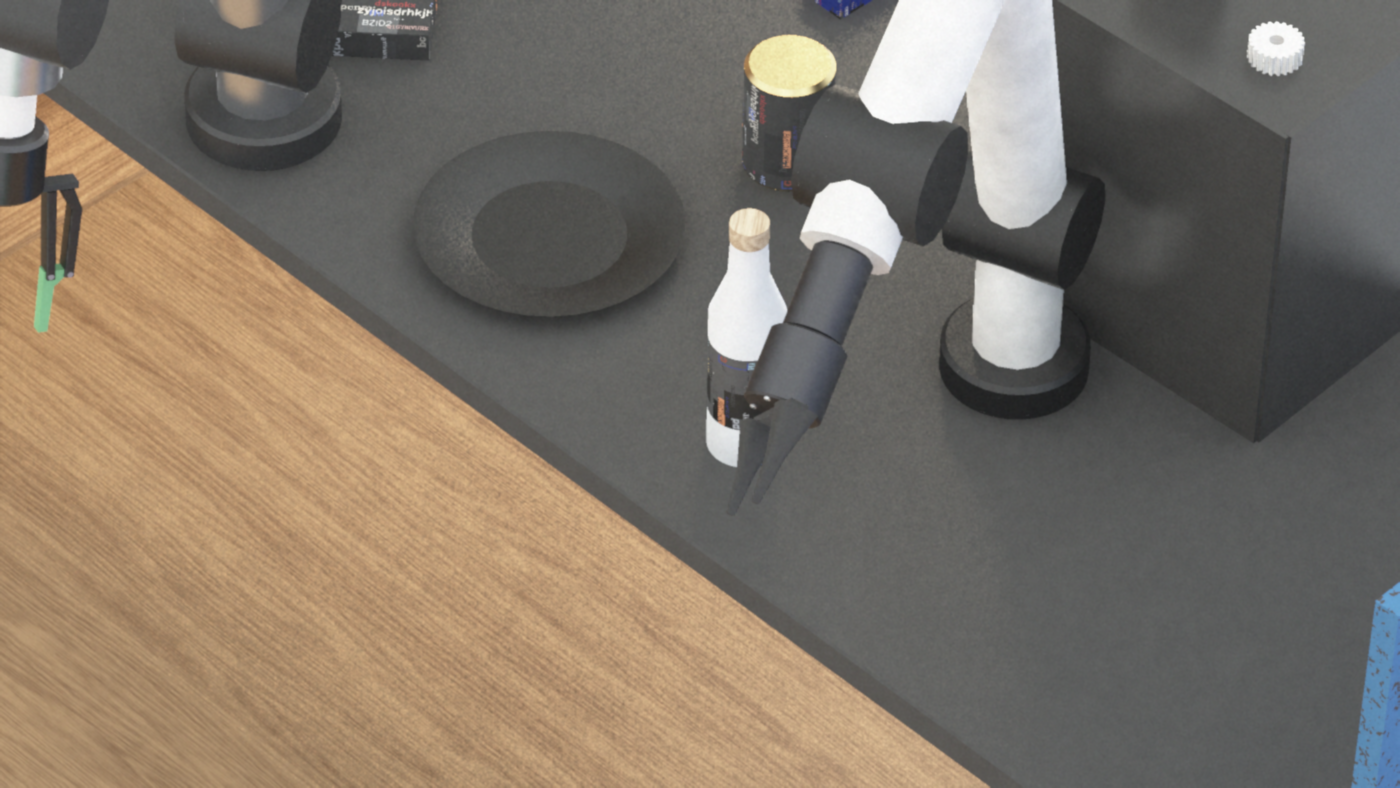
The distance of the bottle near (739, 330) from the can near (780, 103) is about 32cm.
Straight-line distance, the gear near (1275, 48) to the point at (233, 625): 146cm.
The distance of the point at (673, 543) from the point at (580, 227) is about 34cm.
